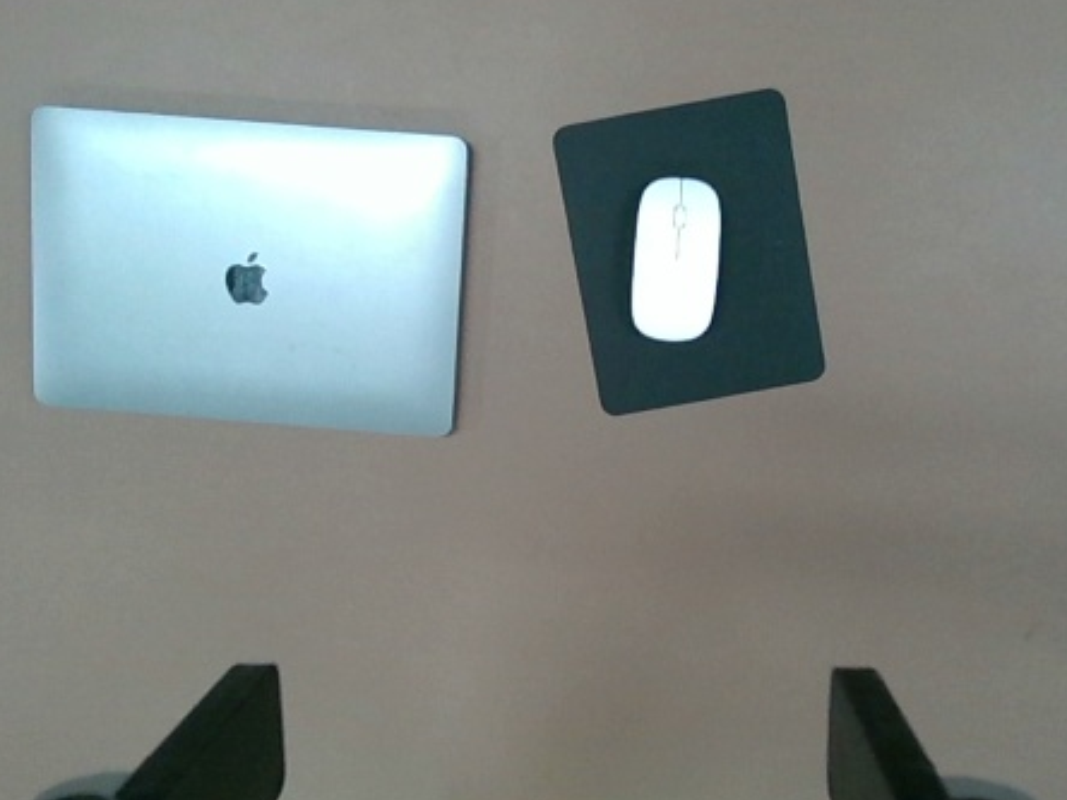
Looking through the back of a transparency of this image, is the silver laptop at 239,270 on the right or left of the white mouse at 678,243?
a) right
b) left
a
Which word should not go in the gap of 'in real life, the white mouse at 678,243 is ___ than the silver laptop at 239,270', bigger or smaller?
a) smaller
b) bigger
b
If the camera were centred on the white mouse at 678,243 and should pan to centre the silver laptop at 239,270, which pan direction would be an error, left or right?
a) left
b) right
b
